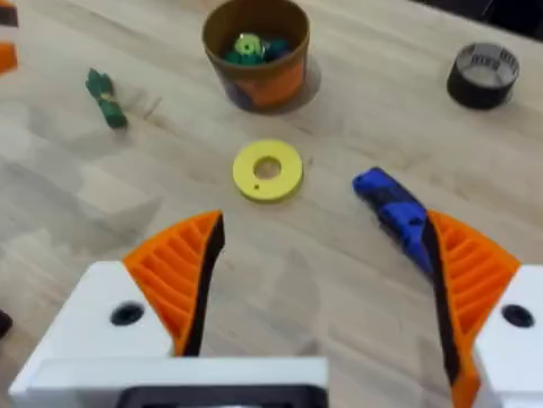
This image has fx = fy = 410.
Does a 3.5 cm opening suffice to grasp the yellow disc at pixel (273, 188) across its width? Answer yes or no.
No
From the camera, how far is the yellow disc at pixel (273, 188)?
Around 51.4 cm
